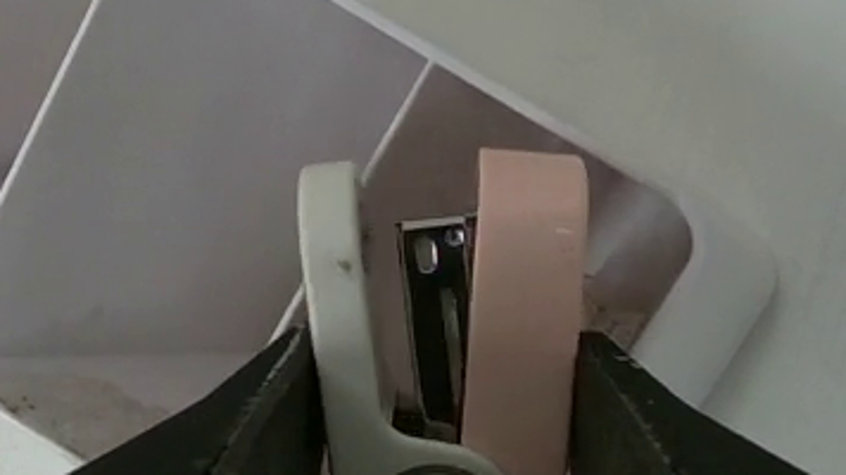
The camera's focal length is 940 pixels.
Q1. How much further along its pointing direction must the tool tip go to reach the level of the white divided bin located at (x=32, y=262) in cm?
A1. 2.3

Q2. Left/right offset of the white divided bin with respect to the end effector in cm? Use signs: + is right.
A2. -7.5

